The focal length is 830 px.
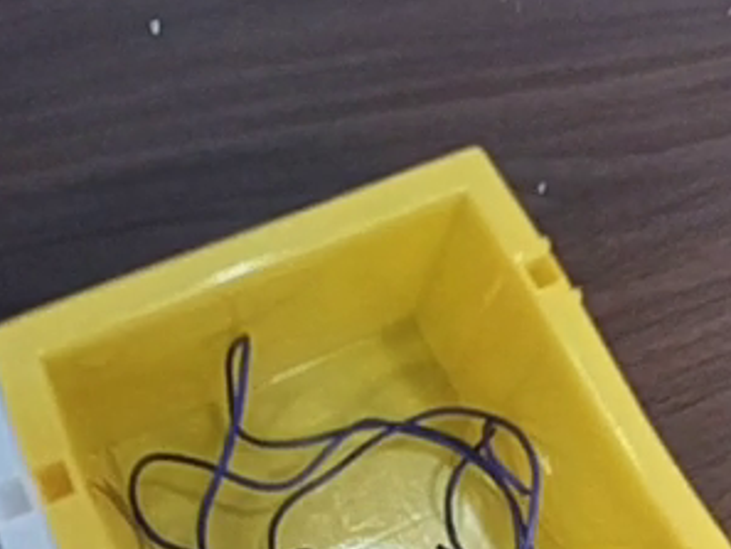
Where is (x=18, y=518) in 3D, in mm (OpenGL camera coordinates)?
(-67, -46, -145)

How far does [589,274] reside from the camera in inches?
10.72

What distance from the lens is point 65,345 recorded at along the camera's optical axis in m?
0.16

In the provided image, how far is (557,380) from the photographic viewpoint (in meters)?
0.18

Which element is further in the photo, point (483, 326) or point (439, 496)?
point (439, 496)

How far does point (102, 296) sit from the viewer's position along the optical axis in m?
0.17

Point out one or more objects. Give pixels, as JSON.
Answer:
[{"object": "dark blue cable", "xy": [372, 500]}]

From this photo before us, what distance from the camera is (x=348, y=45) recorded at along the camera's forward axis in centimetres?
30.3

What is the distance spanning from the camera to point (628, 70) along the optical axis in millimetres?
315

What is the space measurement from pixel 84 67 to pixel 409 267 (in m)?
0.15

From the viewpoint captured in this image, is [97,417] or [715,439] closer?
[97,417]

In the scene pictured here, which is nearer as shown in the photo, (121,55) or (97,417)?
(97,417)

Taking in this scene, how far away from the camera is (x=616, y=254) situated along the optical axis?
0.907ft

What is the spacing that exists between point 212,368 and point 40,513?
0.07 metres

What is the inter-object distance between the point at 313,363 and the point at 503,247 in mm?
83

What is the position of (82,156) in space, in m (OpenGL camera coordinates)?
(-0.097, 0.039, -0.269)

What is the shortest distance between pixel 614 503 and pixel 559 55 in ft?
0.65

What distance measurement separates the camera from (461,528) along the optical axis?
0.745 feet
